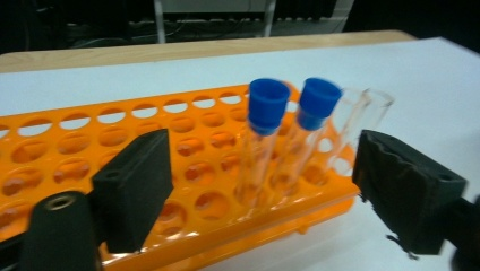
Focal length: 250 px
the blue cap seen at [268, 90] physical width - 0.013 m
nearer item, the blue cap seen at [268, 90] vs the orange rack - the blue cap
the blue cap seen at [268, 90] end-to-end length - 0.022 m
